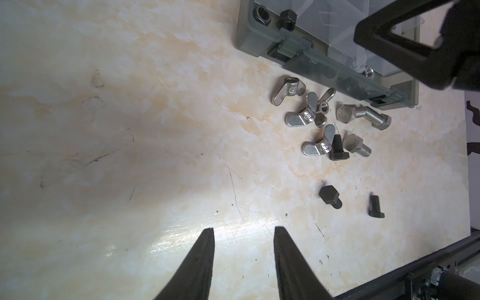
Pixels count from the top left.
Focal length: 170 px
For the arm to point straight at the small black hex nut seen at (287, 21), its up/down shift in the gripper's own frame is twelve centimetres up.
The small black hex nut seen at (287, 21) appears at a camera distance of twenty centimetres.
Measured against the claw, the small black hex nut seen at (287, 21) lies right.
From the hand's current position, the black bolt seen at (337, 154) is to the right.
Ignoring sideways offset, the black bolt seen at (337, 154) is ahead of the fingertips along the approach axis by fourteen centimetres.
